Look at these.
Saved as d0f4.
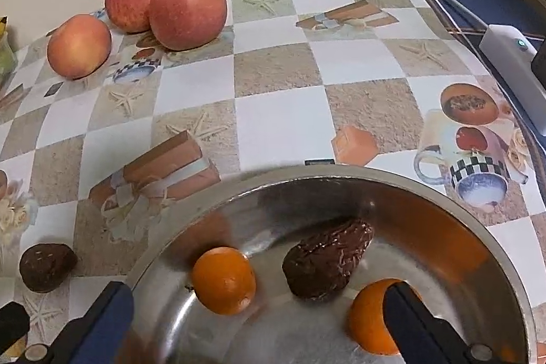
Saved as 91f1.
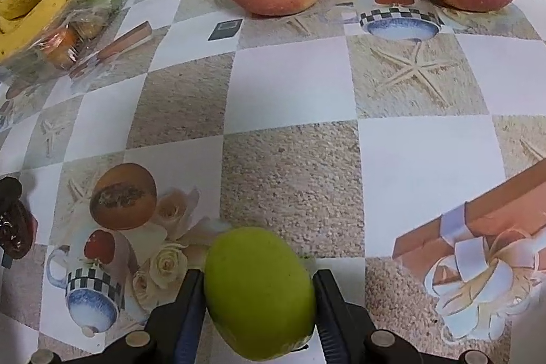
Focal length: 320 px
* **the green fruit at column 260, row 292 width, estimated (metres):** 0.036
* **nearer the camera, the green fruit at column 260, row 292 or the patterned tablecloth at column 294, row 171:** green fruit
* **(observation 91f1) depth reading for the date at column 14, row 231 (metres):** 0.184
